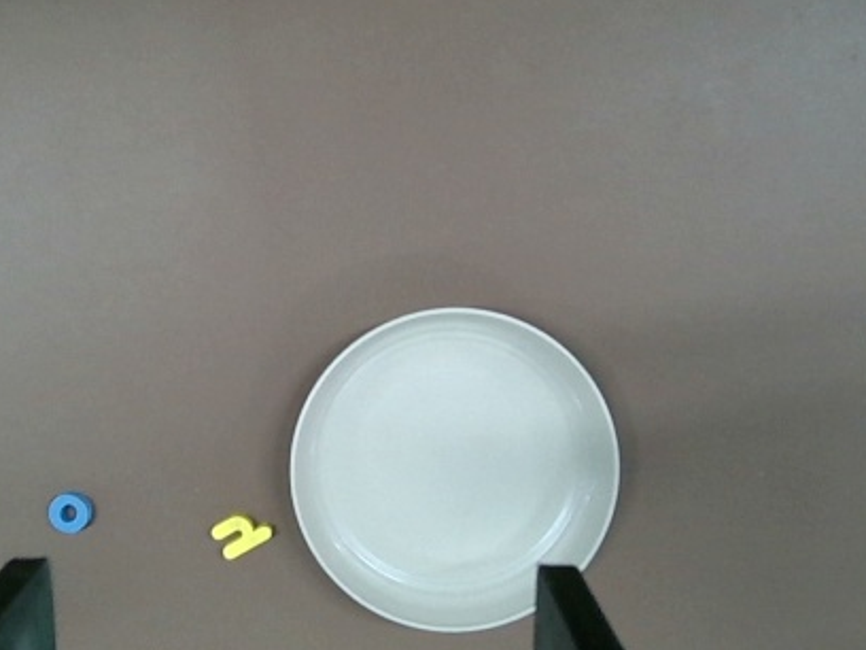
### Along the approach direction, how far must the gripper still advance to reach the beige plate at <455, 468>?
About 340 millimetres.

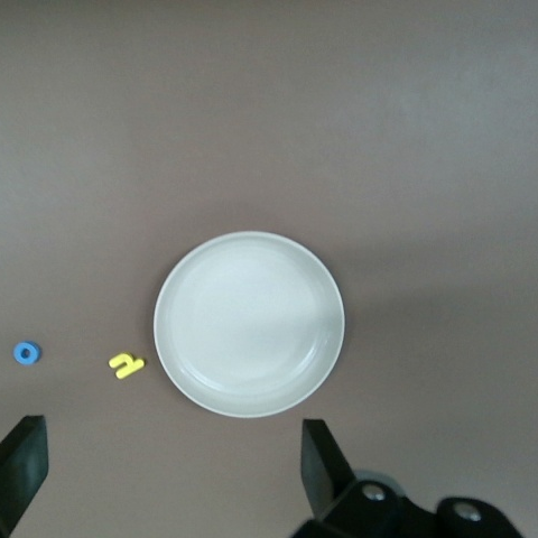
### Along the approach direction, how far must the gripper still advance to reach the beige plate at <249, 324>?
About 303 millimetres.

